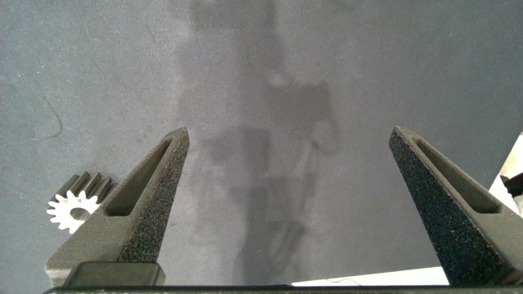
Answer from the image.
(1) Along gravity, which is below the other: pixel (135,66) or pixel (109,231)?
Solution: It's pixel (135,66).
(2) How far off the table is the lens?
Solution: The camera is at 226 millimetres.
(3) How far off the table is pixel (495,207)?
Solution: It's 173 millimetres up.
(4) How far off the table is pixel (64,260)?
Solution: Its height is 177 millimetres.
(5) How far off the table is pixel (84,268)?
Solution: It's 181 millimetres up.
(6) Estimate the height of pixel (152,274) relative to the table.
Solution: Its height is 183 millimetres.
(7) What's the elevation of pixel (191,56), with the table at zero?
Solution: It's 0 millimetres up.
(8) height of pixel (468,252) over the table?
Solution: It's 181 millimetres up.
